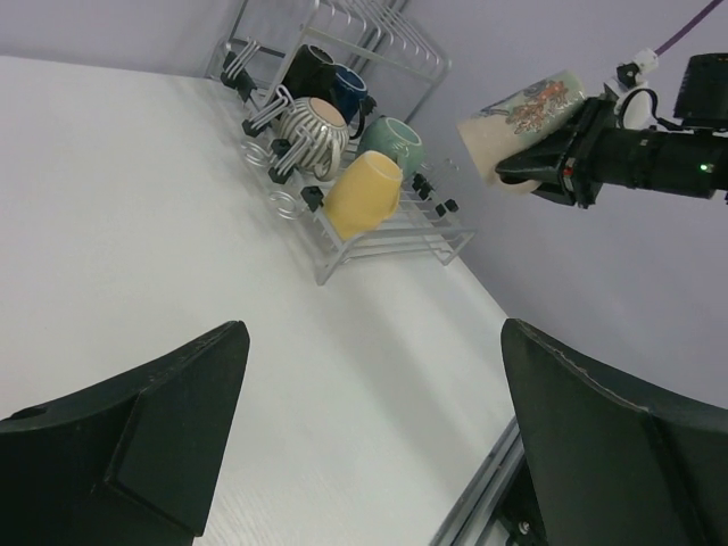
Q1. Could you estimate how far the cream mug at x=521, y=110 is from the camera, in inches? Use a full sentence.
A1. From the lens, the cream mug at x=521, y=110 is about 19.3 inches away.

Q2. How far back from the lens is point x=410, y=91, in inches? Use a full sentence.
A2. Point x=410, y=91 has a depth from the camera of 34.2 inches.

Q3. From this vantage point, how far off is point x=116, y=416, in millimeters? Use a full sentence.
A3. From the lens, point x=116, y=416 is about 76 millimeters away.

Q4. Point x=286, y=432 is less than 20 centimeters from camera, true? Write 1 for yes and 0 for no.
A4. 0

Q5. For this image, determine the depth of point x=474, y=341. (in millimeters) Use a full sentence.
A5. In this image, the depth of point x=474, y=341 is roughly 701 millimeters.

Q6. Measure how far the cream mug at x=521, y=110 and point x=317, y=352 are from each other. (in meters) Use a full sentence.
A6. The vector from the cream mug at x=521, y=110 to point x=317, y=352 has a length of 0.354 meters.

